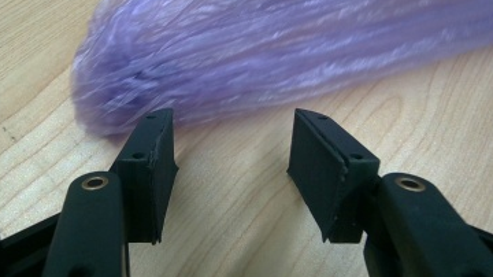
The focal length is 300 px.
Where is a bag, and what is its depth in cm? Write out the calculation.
Position in the image: (275, 41)
Opposite edges: (78, 50), (470, 50)
Apparent span = 470 - 78 = 392 px
Actual span ≈ 17.6 cm
Distance from the camera = focal length · actual span / apparent span = 300 · 17.6 / 392 = 13.5 cm
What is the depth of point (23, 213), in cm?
10.2
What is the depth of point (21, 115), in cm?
12.0
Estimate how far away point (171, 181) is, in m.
0.102
